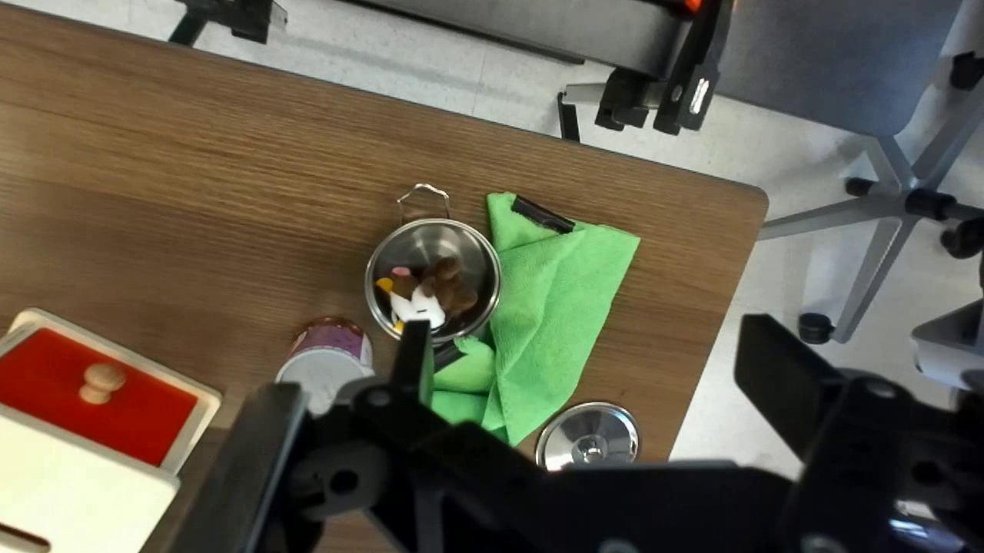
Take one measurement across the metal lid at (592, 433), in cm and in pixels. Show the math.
Real size ≈ 8.9 cm
Opposite edges: (538, 439), (636, 429)
Size in pixels = sqrt((636 - 538)^2 + (439 - 429)^2) = 99 px
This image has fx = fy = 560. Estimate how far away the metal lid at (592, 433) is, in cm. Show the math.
Distance from the camera = focal length * real size / size in pixels = 560 * 8.9 / 99 = 50.3 cm
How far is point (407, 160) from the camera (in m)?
0.406
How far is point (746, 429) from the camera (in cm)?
140.9
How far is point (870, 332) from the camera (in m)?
1.324
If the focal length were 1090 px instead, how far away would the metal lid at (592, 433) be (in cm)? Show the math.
Distance from the camera = focal length * real size / size in pixels = 1090 * 8.9 / 99 = 98.0 cm
